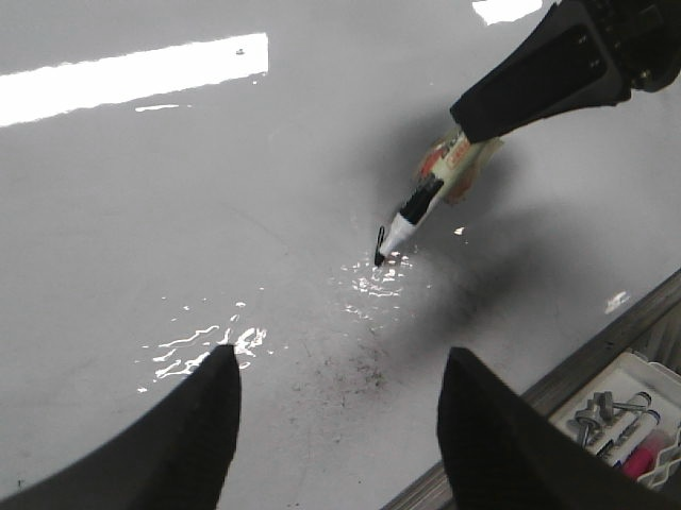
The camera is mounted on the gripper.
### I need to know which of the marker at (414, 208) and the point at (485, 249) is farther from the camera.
point at (485, 249)

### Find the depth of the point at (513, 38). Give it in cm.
40.8

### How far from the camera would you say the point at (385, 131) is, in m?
0.316

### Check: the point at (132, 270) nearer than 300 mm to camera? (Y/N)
Y

